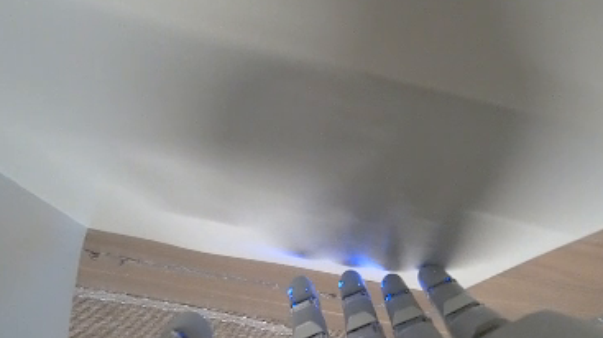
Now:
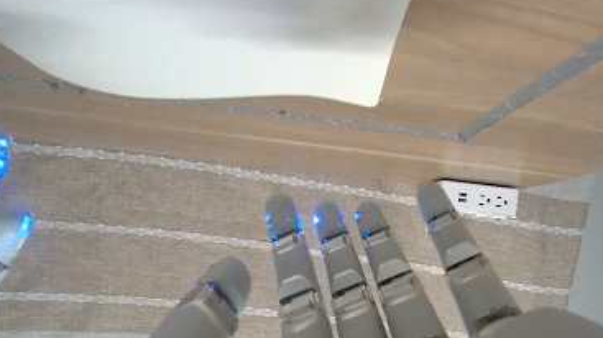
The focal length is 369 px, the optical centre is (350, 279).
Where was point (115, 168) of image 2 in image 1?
[136, 313]
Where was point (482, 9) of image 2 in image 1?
out of view
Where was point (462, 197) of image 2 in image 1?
out of view
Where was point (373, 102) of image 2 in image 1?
hidden
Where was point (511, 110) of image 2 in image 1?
[601, 324]
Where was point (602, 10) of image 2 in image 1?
out of view
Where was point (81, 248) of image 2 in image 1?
out of view
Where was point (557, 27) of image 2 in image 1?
out of view
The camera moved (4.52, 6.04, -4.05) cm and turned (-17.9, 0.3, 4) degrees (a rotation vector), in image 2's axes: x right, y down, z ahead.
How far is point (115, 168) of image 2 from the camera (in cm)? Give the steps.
Same point in image 1: (136, 313)
Lens distortion: small, but non-square pixels can throw off triangulation
Depth by eye ≈ 59.9 cm
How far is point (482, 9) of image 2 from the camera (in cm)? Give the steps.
Same point in image 1: out of view, so can't triangulate
Depth by eye ≈ 17.9 cm
